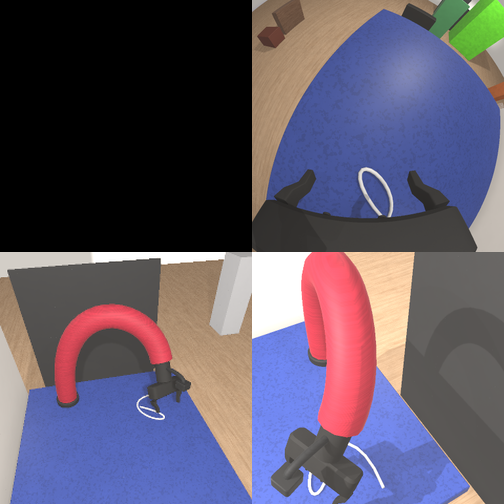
For this image, is the camera closer to the spot at pixel (x=455, y=53) or not, when compared with the spot at pixel (x=324, y=182)?
No.
So how far away from us is the spot at pixel (x=272, y=77) in this picture in centimeters? Digits only.
67.1
what is distance of the spot at pixel (x=341, y=159) to the camera
[centimeters] Digits only.
15.9
Is the spot at pixel (x=346, y=143) farther from the camera than the spot at pixel (x=451, y=122), or is it the other way around?
spot at pixel (x=451, y=122)
what depth is the spot at pixel (x=328, y=191) at
[centimeters] Digits only.
14.7
How much distance lies between the spot at pixel (x=346, y=143) and the spot at pixel (x=328, y=191), point to point in centimeters? Digits only.
8.4
